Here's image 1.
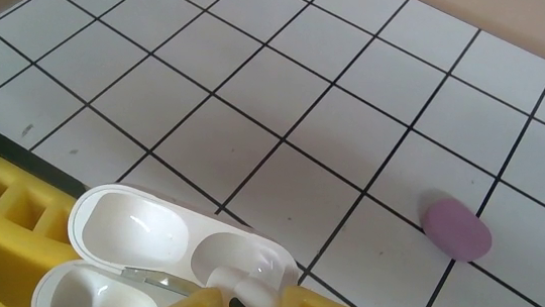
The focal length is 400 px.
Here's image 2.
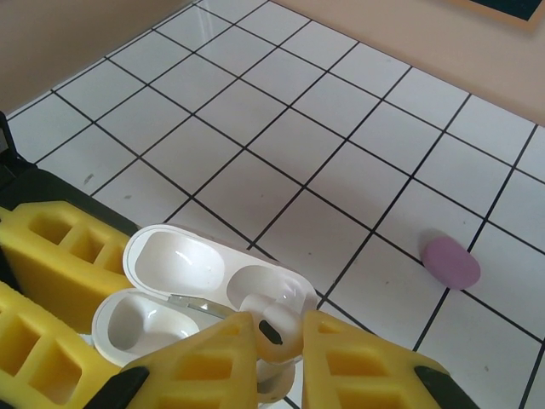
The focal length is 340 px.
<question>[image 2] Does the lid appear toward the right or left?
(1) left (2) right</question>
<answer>1</answer>
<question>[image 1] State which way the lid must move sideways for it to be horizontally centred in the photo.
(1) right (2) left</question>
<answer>1</answer>
